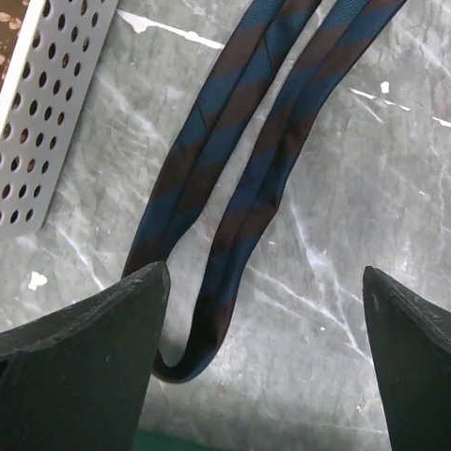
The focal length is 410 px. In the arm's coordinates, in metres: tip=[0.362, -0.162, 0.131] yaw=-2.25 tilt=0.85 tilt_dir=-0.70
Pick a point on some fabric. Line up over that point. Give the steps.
Fabric: at (358, 18)
Going straight down, the gripper lands at: (269, 248)
Offset right in the image: about 0.056 m
Offset up in the image: about 0.148 m
Image right, in the arm's axes = (cos(yaw), sin(yaw)) = (cos(-2.25), sin(-2.25)) = (-0.628, -0.778)
Image up, in the arm's axes = (-sin(yaw), cos(yaw)) = (0.778, -0.628)
Move = offset right * image right + offset up * image up = 0.056 * (-0.628, -0.778) + 0.148 * (0.778, -0.628) = (0.080, -0.137) m
New position = tip + move = (0.362, -0.162) + (0.080, -0.137) = (0.442, -0.299) m
Length of the move = sqrt(0.080^2 + (-0.137)^2) = 0.159 m
Lined up to begin with (within 0.02 m)? 0.159 >= 0.02, so no
